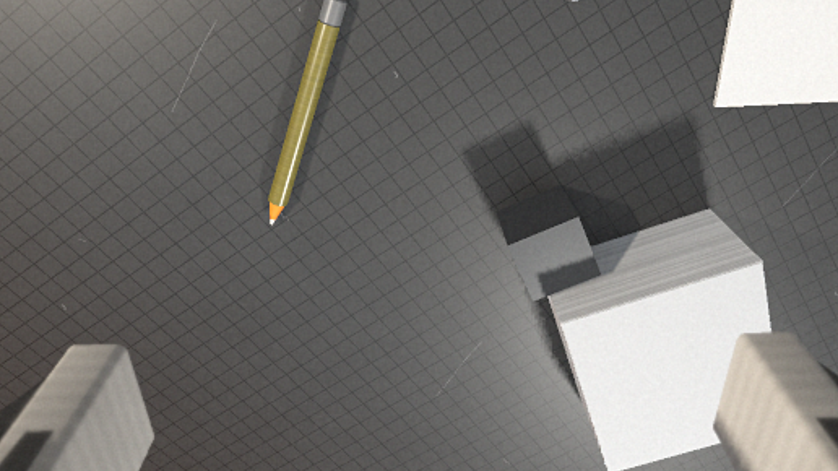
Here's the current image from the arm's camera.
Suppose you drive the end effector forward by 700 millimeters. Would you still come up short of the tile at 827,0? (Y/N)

N

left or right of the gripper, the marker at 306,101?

Left

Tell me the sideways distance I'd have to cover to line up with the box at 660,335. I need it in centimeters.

Right by 13.5 centimeters

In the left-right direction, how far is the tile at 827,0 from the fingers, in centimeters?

Right by 21.8 centimeters

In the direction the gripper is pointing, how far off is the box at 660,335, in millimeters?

Around 213 millimeters

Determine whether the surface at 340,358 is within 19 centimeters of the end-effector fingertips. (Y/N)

N

